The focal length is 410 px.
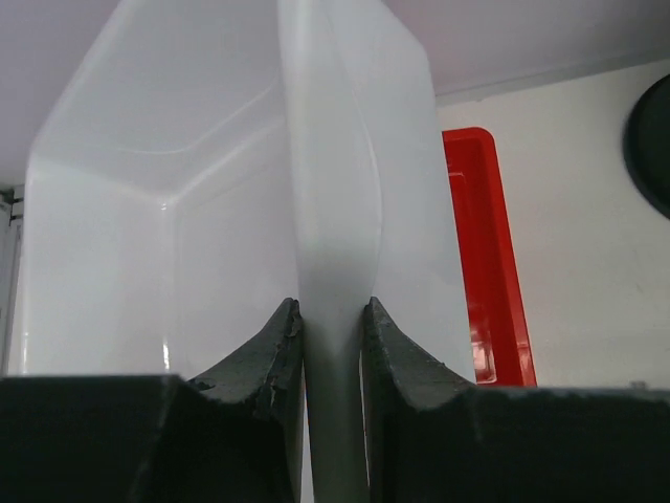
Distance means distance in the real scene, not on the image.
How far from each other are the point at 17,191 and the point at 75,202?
502 mm

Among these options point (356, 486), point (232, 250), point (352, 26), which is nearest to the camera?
point (356, 486)

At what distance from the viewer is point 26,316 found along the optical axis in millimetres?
278

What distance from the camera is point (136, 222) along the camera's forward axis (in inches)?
11.86

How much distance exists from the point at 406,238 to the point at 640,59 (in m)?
0.566

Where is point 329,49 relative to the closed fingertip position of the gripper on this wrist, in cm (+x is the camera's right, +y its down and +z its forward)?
(-0.2, -9.6, 0.6)

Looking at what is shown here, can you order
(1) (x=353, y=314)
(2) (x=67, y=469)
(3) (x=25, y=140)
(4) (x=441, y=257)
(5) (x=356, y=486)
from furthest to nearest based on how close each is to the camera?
1. (3) (x=25, y=140)
2. (4) (x=441, y=257)
3. (1) (x=353, y=314)
4. (5) (x=356, y=486)
5. (2) (x=67, y=469)

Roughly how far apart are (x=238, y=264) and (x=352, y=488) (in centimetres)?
19.0

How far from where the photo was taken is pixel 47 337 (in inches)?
10.91

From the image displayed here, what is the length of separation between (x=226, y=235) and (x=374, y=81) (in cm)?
14.9

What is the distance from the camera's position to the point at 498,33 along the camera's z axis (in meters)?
0.482

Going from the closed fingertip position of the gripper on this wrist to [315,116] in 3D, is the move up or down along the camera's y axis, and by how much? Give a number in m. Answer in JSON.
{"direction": "up", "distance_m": 0.066}

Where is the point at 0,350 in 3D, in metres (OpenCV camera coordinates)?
(-0.410, 0.116, 0.497)

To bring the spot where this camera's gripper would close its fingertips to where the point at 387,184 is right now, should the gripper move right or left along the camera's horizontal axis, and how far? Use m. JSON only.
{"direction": "right", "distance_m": 0.022}

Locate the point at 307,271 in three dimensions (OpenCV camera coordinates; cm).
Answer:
(-0.9, 0.5, 12.6)

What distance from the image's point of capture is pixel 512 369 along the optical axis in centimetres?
41.4

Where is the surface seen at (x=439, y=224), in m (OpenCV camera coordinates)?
(0.055, -0.016, 0.216)

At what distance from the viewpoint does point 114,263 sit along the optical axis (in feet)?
0.957

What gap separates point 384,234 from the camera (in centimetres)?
16.5

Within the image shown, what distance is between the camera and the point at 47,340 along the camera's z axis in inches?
10.90

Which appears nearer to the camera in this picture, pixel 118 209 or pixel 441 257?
pixel 441 257

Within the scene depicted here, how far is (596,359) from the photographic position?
439mm

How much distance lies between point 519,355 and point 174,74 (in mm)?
386

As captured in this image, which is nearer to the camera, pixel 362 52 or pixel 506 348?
pixel 362 52

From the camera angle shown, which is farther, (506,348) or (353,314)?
(506,348)

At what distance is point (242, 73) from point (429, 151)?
0.129 metres

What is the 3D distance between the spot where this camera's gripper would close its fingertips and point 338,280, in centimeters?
2.1
